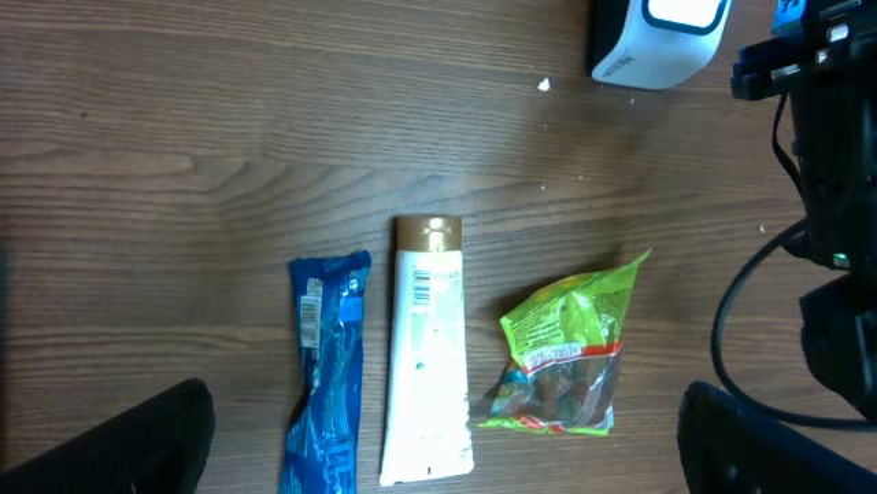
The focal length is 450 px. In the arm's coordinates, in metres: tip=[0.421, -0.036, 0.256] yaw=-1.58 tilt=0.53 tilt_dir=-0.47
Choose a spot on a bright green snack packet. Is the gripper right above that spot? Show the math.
Bright green snack packet: at (562, 328)
Where the gripper would land: (358, 299)
Error right in the image ~ 0.161 m
Error up in the image ~ -0.026 m
Image right, in the arm's axes = (cos(yaw), sin(yaw)) = (cos(-1.58), sin(-1.58)) = (-0.009, -1.000)
Image up, in the arm's axes = (-sin(yaw), cos(yaw)) = (1.000, -0.009)
Move = error right * image right + error up * image up = 0.161 * (-0.009, -1.000) + (-0.026) * (1.000, -0.009) = (-0.027, -0.161) m
Goal = tip + move = (0.421, -0.036) + (-0.027, -0.161) = (0.394, -0.197) m
Distance to move = sqrt((-0.027)**2 + (-0.161)**2) = 0.163 m
Lined up (within 0.02 m)? 0.163 >= 0.02, so no
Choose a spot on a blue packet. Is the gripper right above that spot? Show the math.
Blue packet: at (330, 279)
Where the gripper would land: (358, 299)
Error right in the image ~ -0.019 m
Error up in the image ~ 0.015 m
Image right, in the arm's axes = (cos(yaw), sin(yaw)) = (cos(-1.58), sin(-1.58)) = (-0.009, -1.000)
Image up, in the arm's axes = (-sin(yaw), cos(yaw)) = (1.000, -0.009)
Move = error right * image right + error up * image up = -0.019 * (-0.009, -1.000) + 0.015 * (1.000, -0.009) = (0.015, 0.019) m
Goal = tip + move = (0.421, -0.036) + (0.015, 0.019) = (0.436, -0.017) m
Distance to move = sqrt(0.015**2 + 0.019**2) = 0.024 m
Lined up (within 0.02 m)? 0.024 >= 0.02, so no
